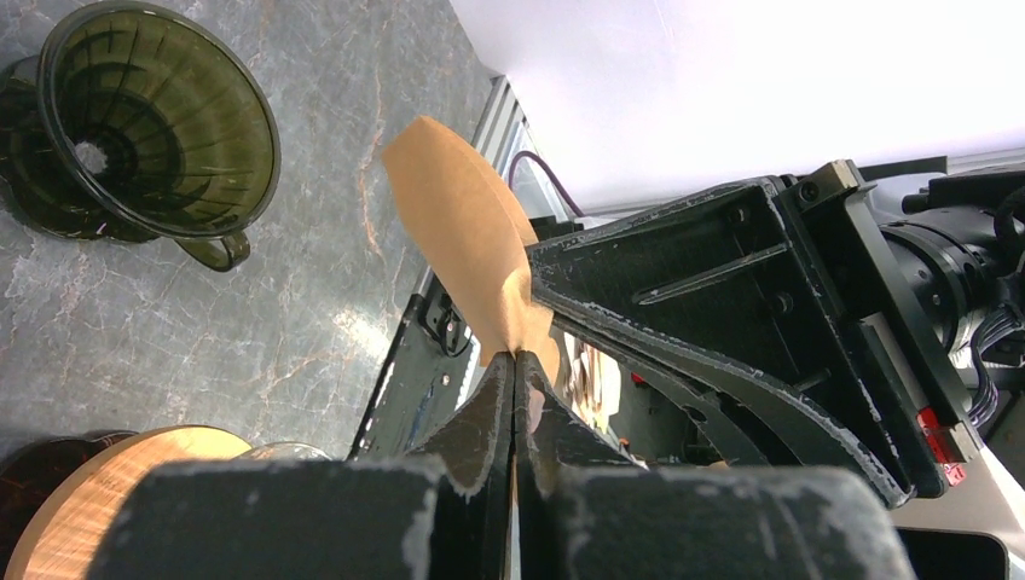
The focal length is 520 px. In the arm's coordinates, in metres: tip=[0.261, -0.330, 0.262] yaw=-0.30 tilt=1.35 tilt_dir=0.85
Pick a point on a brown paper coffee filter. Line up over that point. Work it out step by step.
Brown paper coffee filter: pixel (461, 212)
Going straight down, the gripper lands at: (81, 379)
Offset right in the image ≈ -0.016 m, after correcting for the viewing angle (in raw pixels, the point is right of the landing spot)
Offset up in the image ≈ 0.039 m
Image right, in the arm's axes = (cos(yaw), sin(yaw)) = (cos(-0.30), sin(-0.30)) = (0.955, -0.296)
Image up, in the arm's axes = (-sin(yaw), cos(yaw)) = (0.296, 0.955)
Move = offset right × image right + offset up × image up = -0.016 × (0.955, -0.296) + 0.039 × (0.296, 0.955) = (-0.004, 0.042) m
New position = tip + move = (0.261, -0.330) + (-0.004, 0.042) = (0.257, -0.288) m
Distance to move = √((-0.004)² + 0.042²) = 0.042 m
Lined up to begin with (within 0.02 m)? 0.042 ≥ 0.02, so no
